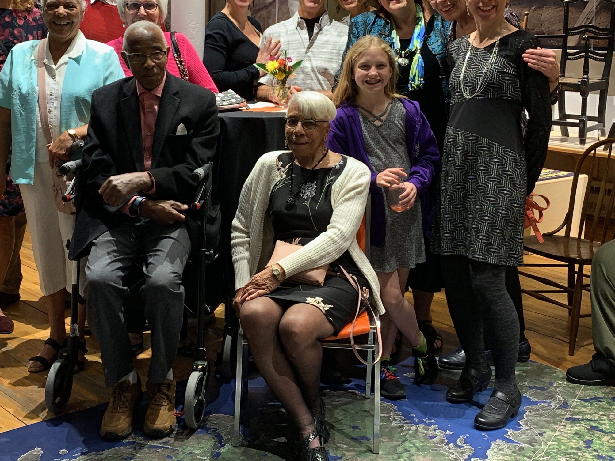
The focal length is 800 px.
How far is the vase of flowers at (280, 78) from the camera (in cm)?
369.3
